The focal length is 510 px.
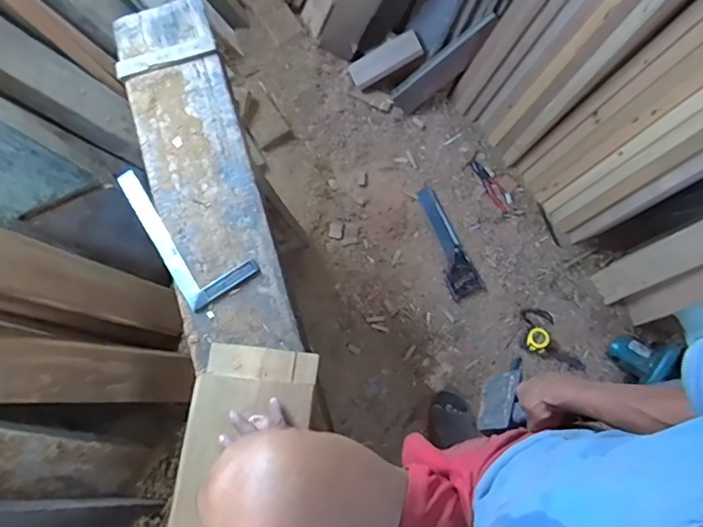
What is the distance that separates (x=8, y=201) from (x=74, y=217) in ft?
0.481

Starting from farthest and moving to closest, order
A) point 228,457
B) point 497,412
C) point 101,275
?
point 101,275 > point 497,412 > point 228,457

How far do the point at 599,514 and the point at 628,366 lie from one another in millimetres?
1190

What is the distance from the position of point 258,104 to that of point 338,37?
0.316m

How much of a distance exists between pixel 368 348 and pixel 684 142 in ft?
3.120

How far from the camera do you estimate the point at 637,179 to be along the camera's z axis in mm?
1358

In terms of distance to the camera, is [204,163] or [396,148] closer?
[204,163]

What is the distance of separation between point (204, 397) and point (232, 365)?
62 millimetres

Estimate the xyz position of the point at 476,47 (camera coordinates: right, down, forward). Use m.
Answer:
(0.352, -0.607, 1.435)

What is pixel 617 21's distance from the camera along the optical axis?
3.638ft

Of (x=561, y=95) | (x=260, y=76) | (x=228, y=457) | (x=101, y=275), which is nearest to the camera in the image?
(x=228, y=457)

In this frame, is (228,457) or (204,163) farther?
(204,163)

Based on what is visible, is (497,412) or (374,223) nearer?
(497,412)

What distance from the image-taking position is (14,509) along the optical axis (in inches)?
33.84

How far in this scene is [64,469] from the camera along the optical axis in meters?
1.010

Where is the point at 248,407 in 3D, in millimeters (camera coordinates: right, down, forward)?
(-157, 219, 783)

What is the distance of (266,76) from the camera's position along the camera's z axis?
5.084 feet

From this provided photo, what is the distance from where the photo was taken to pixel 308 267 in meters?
1.457

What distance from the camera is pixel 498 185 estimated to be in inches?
60.88

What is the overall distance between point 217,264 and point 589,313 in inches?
42.45

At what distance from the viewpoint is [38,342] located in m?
0.973

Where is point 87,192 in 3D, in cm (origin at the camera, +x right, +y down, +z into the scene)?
(-57.4, -15.4, 112.6)

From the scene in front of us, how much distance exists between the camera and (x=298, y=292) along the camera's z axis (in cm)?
142.0
